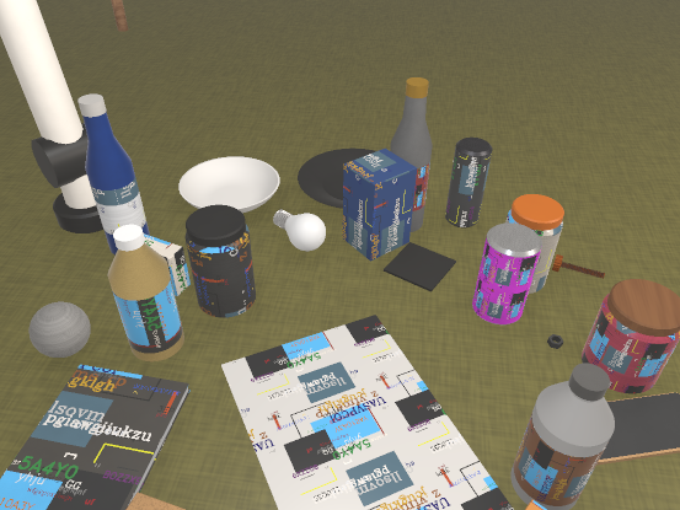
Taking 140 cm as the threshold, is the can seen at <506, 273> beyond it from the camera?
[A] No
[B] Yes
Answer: A
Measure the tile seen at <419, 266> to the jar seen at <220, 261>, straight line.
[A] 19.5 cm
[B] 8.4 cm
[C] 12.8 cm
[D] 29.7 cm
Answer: D
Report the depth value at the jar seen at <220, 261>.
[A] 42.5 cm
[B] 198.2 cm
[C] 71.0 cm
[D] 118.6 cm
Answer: C
